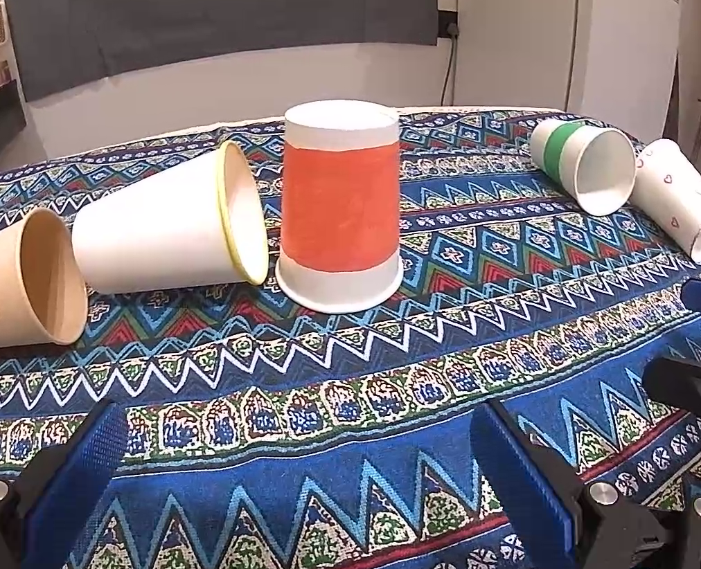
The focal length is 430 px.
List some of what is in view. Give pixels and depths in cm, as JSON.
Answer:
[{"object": "counter", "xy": [368, 386], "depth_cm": 17.8}, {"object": "orange cup", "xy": [341, 206], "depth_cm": 18.9}]

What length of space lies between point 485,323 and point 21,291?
0.219 meters

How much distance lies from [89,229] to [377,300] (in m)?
0.152

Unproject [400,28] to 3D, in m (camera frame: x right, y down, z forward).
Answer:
(0.163, -0.726, 1.061)

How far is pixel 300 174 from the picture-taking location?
7.28 inches

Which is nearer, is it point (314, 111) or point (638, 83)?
point (314, 111)

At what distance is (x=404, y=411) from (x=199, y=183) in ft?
0.428

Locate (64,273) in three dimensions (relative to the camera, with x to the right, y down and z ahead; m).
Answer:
(-0.157, -0.007, 0.198)

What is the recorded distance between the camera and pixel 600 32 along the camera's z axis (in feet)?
2.307

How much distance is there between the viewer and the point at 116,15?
76.0 centimetres

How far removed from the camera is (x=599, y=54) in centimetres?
73.6

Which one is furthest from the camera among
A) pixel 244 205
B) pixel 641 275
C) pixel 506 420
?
pixel 641 275

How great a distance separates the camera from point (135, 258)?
0.183 metres

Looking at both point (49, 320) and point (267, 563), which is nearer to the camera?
point (267, 563)

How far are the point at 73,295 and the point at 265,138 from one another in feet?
0.884

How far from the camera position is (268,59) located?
98.7cm

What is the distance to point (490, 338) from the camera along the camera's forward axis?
203mm

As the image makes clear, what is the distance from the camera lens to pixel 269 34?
94.6cm
